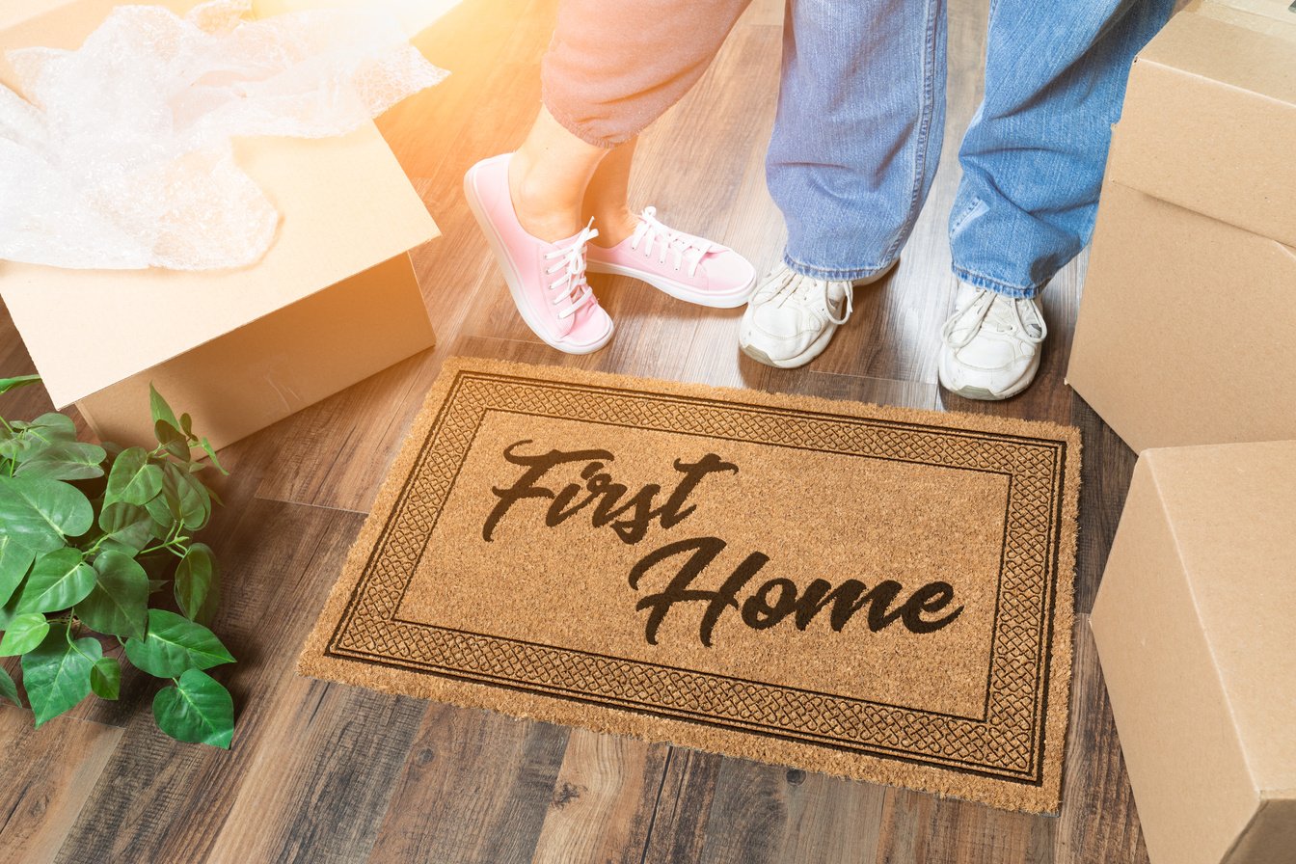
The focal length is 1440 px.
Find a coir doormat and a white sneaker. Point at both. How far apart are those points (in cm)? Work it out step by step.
Coir doormat: at (729, 573), depth: about 144.0 cm
White sneaker: at (796, 316), depth: about 159.1 cm
Difference in the image plane: about 28.0 cm
Depth difference = 159.1 - 144.0 = 15.1 cm
Total distance = sqrt(difference in the image plane^2 + depth difference^2) = sqrt(28.0^2 + 15.1^2) = 31.8 cm
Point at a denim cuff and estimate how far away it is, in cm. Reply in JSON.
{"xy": [831, 271], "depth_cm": 159.0}
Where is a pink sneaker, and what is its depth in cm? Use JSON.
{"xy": [539, 267], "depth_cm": 163.4}
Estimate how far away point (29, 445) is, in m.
1.365
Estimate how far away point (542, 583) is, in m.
1.450
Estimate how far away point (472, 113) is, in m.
1.968
